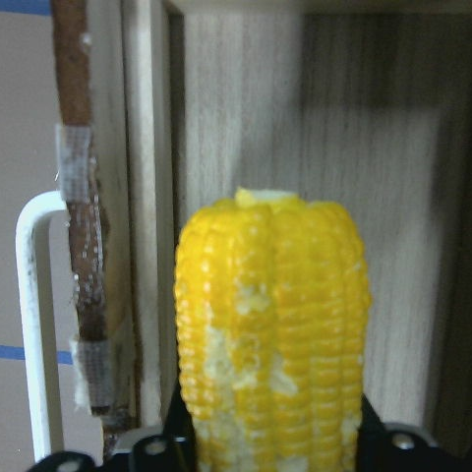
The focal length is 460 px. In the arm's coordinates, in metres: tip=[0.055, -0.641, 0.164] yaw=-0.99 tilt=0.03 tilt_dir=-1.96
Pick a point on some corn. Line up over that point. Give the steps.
Corn: at (272, 299)
Where the gripper would land: (254, 344)
Error right in the image ≈ -0.001 m
Error up in the image ≈ 0.050 m
Image right, in the arm's axes = (cos(yaw), sin(yaw)) = (cos(-0.99), sin(-0.99)) = (0.549, -0.836)
Image up, in the arm's axes = (-sin(yaw), cos(yaw)) = (0.836, 0.549)
Move = error right × image right + error up × image up = -0.001 × (0.549, -0.836) + 0.050 × (0.836, 0.549) = (0.041, 0.028) m
New position = tip + move = (0.055, -0.641) + (0.041, 0.028) = (0.096, -0.613) m
Distance to move = √(0.041² + 0.028²) = 0.050 m
Already lined up (within 0.02 m)? 0.050 ≥ 0.02, so no
